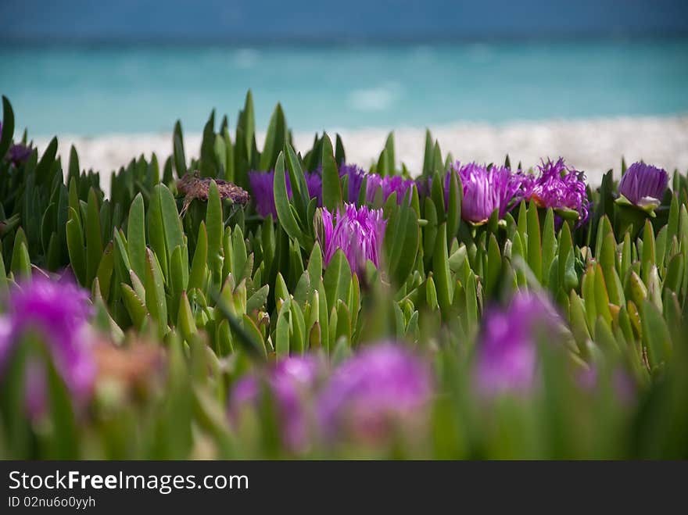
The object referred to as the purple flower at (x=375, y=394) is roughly 5cm long.
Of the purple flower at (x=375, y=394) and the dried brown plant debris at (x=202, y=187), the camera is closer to the purple flower.
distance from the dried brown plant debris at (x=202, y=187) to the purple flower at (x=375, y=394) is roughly 45cm
